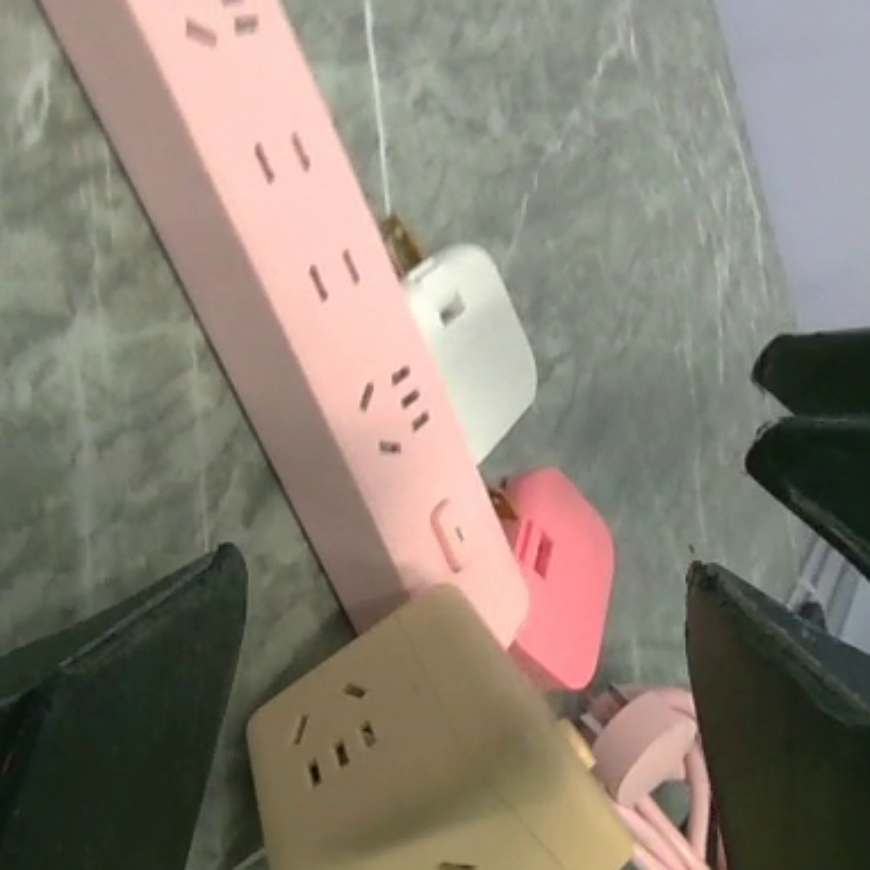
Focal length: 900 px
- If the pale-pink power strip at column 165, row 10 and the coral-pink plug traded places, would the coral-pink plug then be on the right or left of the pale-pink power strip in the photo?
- Left
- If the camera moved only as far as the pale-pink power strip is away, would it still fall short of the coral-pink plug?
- Yes
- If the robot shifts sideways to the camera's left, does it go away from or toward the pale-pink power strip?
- Toward
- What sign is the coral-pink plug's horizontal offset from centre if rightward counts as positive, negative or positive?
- Positive
